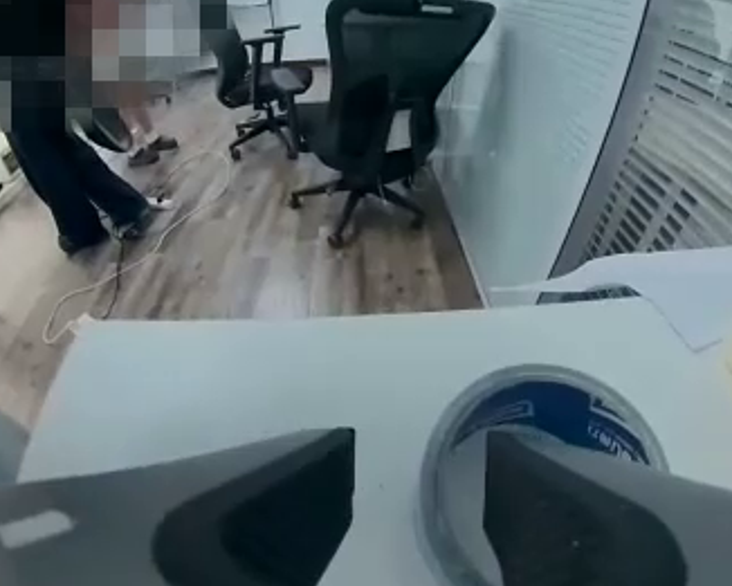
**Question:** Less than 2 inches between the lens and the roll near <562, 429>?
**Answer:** No.

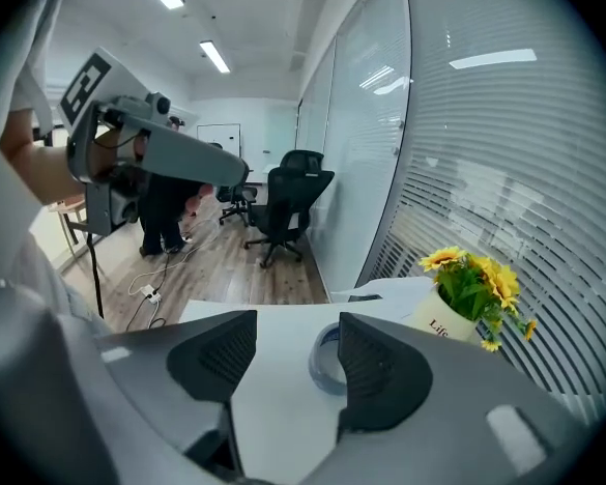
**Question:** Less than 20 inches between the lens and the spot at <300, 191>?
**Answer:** No.

